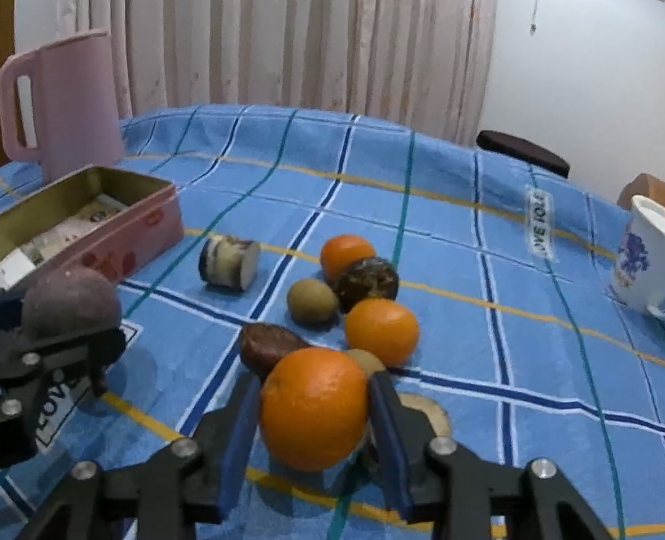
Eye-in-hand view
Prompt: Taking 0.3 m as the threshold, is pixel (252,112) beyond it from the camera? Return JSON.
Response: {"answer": true}

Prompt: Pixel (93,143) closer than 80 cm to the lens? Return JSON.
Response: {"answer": true}

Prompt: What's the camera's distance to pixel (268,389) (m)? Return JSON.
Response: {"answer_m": 0.112}

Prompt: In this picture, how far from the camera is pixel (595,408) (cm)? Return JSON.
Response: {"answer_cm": 15.9}

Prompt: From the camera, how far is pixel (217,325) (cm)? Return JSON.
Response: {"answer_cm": 19.3}

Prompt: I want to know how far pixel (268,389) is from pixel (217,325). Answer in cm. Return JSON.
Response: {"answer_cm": 9.4}

